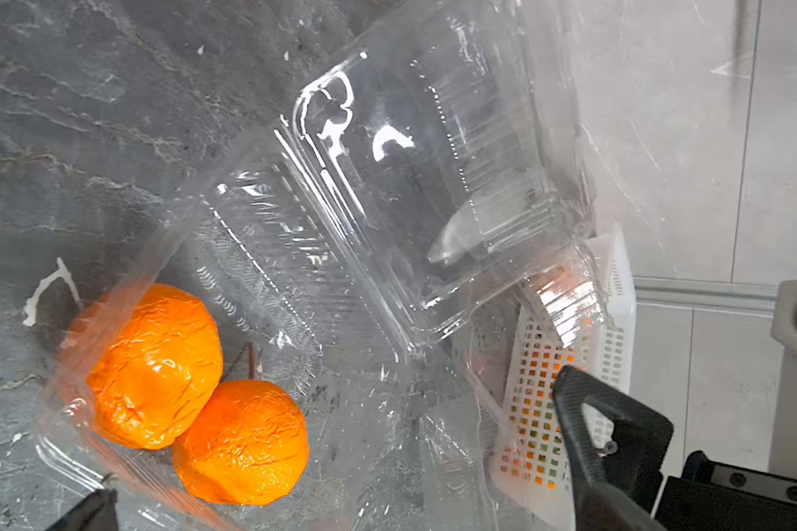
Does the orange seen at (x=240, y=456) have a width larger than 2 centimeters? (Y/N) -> Y
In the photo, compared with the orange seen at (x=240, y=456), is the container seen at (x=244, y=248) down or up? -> Up
